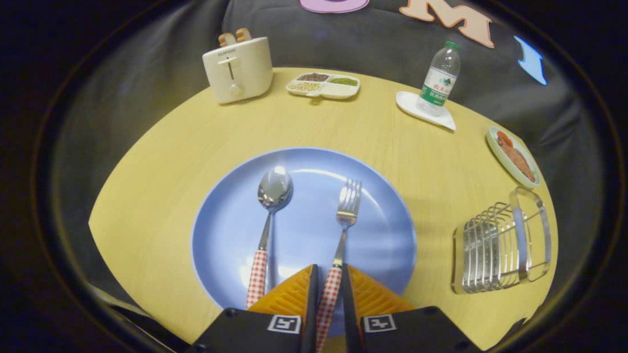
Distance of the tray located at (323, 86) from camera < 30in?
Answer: Yes.
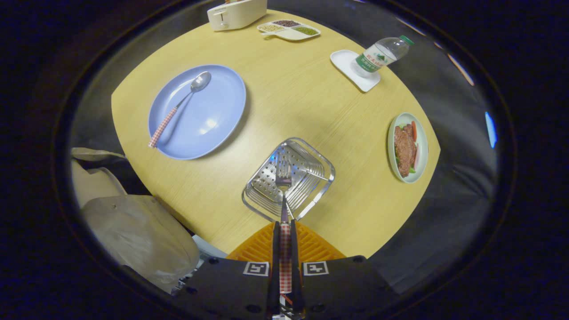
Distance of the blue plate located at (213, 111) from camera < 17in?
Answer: Yes.
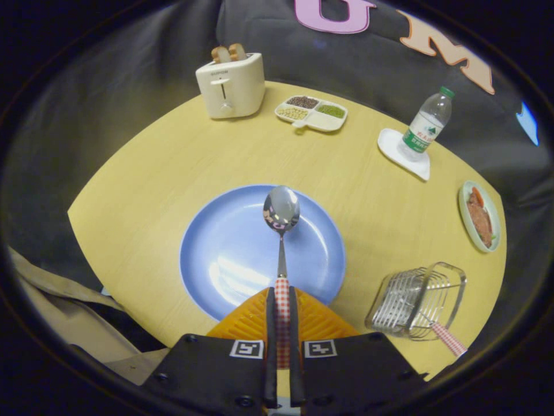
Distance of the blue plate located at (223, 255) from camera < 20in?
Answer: Yes.
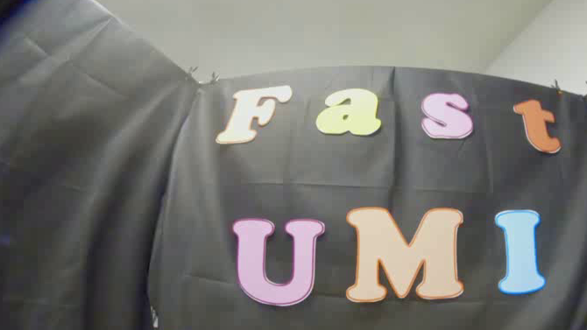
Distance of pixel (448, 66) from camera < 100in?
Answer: Yes.
